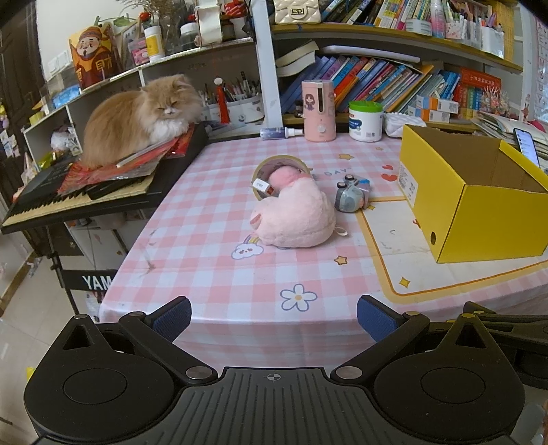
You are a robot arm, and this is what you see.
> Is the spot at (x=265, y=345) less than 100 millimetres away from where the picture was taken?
Nope
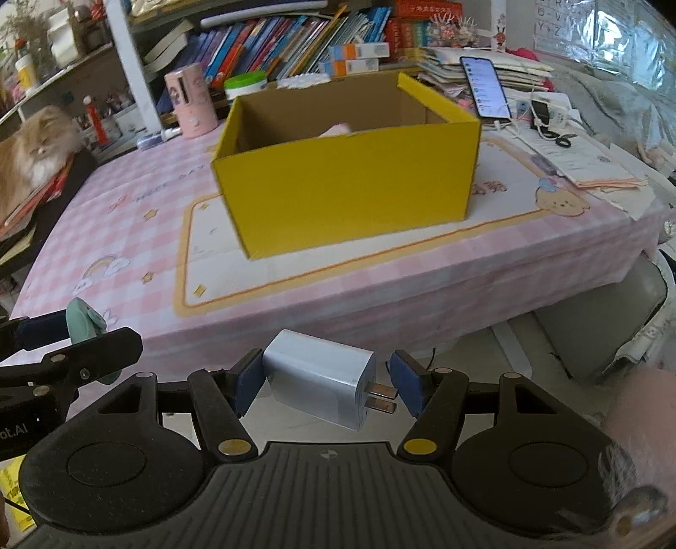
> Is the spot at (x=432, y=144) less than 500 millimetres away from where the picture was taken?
Yep
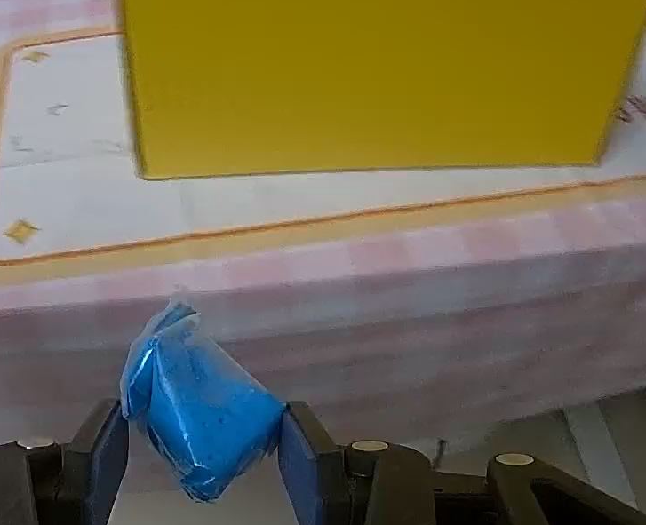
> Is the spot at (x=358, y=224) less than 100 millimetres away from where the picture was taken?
Nope
